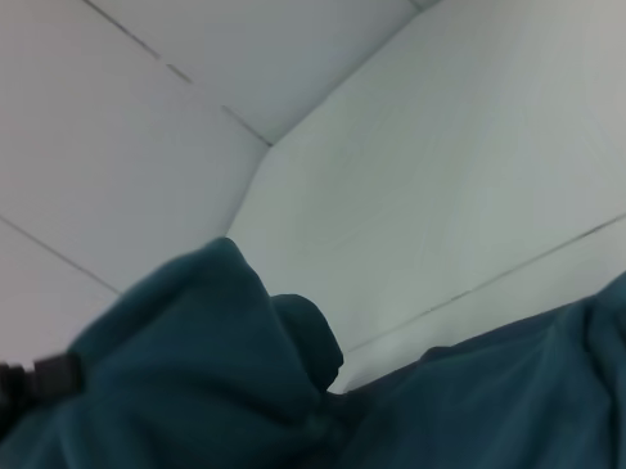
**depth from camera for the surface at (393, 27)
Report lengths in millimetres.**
1106 mm.

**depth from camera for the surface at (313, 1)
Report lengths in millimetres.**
1126 mm.

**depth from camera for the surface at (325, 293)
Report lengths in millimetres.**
739 mm.

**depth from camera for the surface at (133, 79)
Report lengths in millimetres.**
1263 mm.

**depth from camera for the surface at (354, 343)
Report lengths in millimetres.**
625 mm.

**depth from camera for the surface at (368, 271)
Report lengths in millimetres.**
688 mm.

